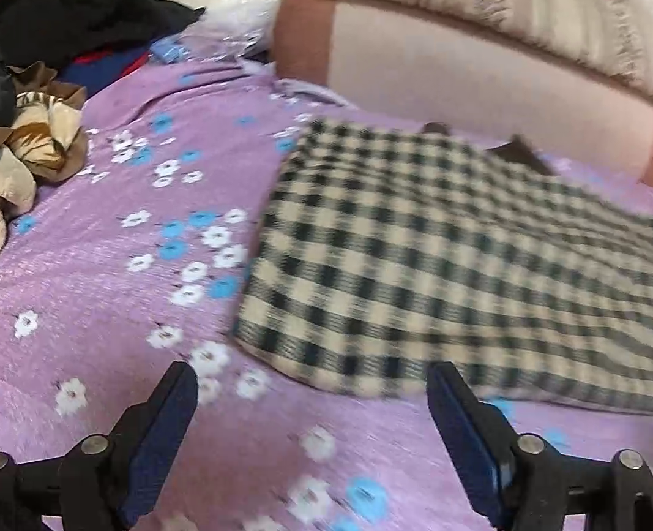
Q1. Checking: how far is the spot at (232, 138) from my camera right now? Use a full sentence.
A1. From the lens, the spot at (232, 138) is about 16.3 inches away.

Q2. The spot at (245, 334) closer than the spot at (66, 239)?
A2. yes

Q3. Along the viewing direction, how far away is the spot at (519, 339)? Use a full sentence.
A3. Judging by eye, the spot at (519, 339) is 9.0 inches from the camera.

